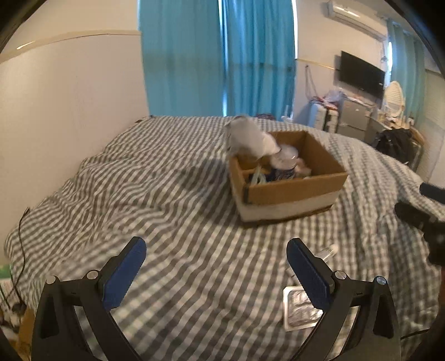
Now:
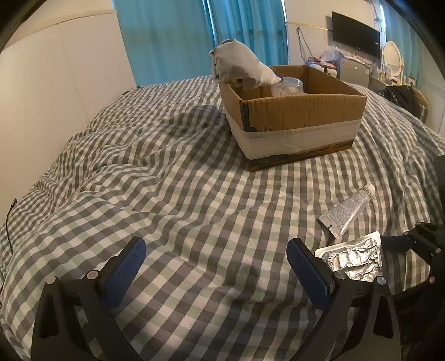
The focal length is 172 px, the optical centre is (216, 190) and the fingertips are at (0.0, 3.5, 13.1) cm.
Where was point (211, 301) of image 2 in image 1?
[209, 317]
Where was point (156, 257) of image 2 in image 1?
[176, 289]
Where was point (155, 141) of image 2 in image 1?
[170, 191]
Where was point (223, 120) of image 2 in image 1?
[226, 178]
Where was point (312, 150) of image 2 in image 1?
[294, 215]
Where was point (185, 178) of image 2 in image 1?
[195, 230]
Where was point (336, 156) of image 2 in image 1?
[314, 219]
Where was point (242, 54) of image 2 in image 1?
[251, 134]
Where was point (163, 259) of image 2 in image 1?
[181, 291]
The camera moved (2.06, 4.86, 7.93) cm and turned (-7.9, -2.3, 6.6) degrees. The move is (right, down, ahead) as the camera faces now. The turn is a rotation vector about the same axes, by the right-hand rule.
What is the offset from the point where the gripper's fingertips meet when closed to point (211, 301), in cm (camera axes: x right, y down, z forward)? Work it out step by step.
Same point in image 1: (209, 317)
Lens distortion: too large to triangulate
Depth by eye ≈ 11.3 cm
Right of the camera ≈ -0.4 cm
Down from the camera ≈ 8.7 cm
From the fingertips = (right, down, depth) − fingertips = (-0.4, 8.7, 11.3) − (0.0, 3.5, 13.1) = (-0.4, 5.2, -1.8) cm
If I closed now, would that point be between the fingertips? no
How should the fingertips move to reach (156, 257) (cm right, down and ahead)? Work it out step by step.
Same point in image 1: (176, 289)
Lens distortion: large, but it has little effect on this depth
With the camera's turn undone = (176, 289) rotated by (7.9, 2.3, -6.6) degrees = (195, 262)
Shift in x = 195 − 156 = 39 px
Pixels from centre = 195 − 216 = -21 px
Depth = (focal length × move right − pixels from centre × move ahead) ÷ shift = (172 × 2.06 − (-21) × 7.93) ÷ 39 = (354.32 − (-166.53)) ÷ 39 = 520.85 ÷ 39 = 13.4 cm
Right of the camera ≈ -5.2 cm
Down from the camera ≈ 5.8 cm
From the fingertips = (right, down, depth) − fingertips = (-5.2, 5.8, 13.4) − (0.0, 3.5, 13.1) = (-5.2, 2.3, 0.3) cm
If I closed now, would that point be between the fingertips? no
